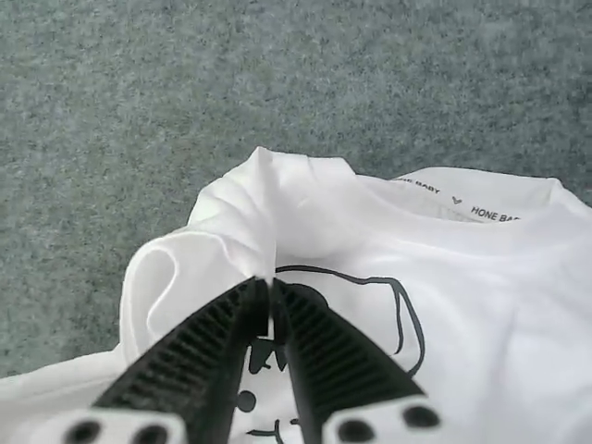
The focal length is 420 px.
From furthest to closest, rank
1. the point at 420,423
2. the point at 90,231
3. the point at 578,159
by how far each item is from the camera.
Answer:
the point at 90,231, the point at 578,159, the point at 420,423

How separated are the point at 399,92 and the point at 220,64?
0.346 feet

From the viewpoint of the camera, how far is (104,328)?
0.882 ft

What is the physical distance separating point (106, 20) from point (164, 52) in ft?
0.156

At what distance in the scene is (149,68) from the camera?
0.262 meters

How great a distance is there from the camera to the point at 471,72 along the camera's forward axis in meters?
0.212

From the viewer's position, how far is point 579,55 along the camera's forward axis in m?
0.199

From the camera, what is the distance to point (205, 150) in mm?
252

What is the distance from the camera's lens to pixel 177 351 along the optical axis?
9.6 centimetres

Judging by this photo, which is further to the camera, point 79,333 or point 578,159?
point 79,333

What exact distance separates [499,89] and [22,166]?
0.977ft

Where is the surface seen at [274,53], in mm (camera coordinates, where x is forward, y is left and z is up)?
(241, 9, 94)

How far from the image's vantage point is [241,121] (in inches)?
9.69

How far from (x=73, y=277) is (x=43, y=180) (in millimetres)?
69

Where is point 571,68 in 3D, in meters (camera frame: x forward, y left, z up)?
(0.200, -0.134, 0.071)

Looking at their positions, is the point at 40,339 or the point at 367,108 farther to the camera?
the point at 40,339

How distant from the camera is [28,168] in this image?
286 millimetres

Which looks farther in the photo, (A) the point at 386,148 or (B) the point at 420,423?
(A) the point at 386,148

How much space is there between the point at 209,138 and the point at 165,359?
178 mm

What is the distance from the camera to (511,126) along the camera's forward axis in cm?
20.7

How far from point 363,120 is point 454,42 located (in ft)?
0.193

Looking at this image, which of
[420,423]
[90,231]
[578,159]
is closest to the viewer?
[420,423]

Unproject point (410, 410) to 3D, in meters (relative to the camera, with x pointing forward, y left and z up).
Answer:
(0.077, -0.022, -0.035)
